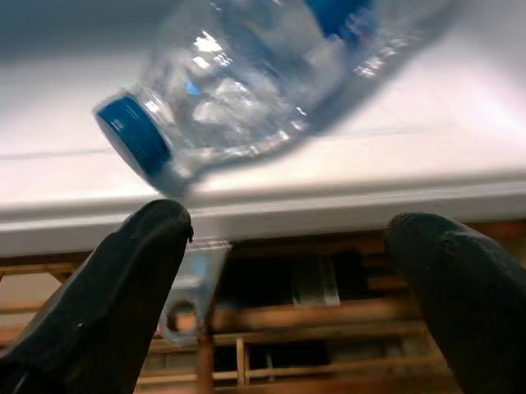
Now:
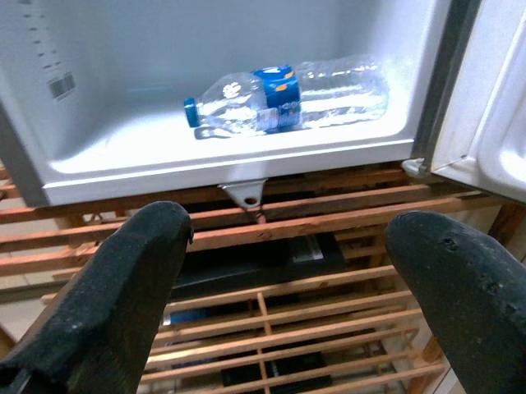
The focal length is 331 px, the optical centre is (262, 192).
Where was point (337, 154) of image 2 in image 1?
hidden
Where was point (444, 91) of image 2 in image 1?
out of view
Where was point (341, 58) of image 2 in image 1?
out of view
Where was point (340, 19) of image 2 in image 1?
out of view
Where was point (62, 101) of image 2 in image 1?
out of view
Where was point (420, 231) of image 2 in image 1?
on the gripper
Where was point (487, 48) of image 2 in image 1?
out of view
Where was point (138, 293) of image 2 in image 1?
on the gripper
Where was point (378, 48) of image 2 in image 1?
out of view
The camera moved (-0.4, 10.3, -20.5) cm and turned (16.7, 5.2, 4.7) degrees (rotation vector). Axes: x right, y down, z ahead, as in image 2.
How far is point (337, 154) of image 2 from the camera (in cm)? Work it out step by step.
Match in image 1: hidden, so can't triangulate
Estimated depth ≈ 32.9 cm
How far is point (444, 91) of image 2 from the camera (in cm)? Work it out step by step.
Match in image 1: out of view, so can't triangulate
Estimated depth ≈ 26.9 cm
